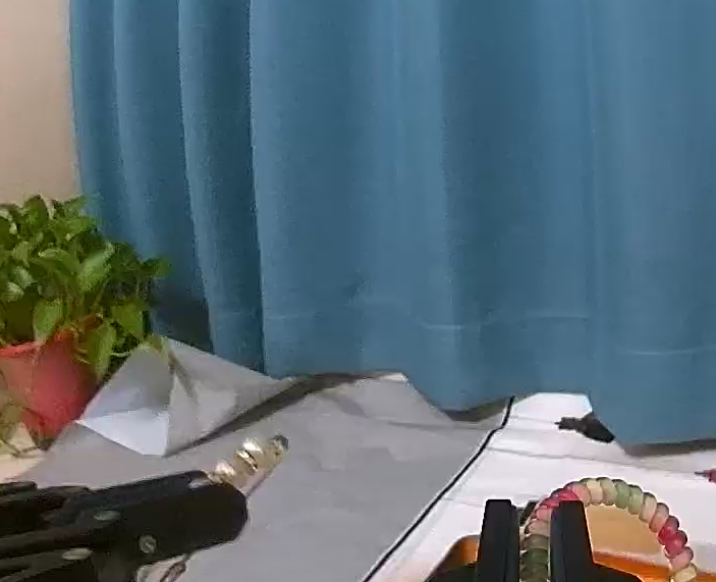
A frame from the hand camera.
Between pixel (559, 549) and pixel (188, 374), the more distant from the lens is pixel (188, 374).
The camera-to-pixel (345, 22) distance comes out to 661 millimeters.
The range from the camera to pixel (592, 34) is 478 millimeters.
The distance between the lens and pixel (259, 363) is 803 millimeters.
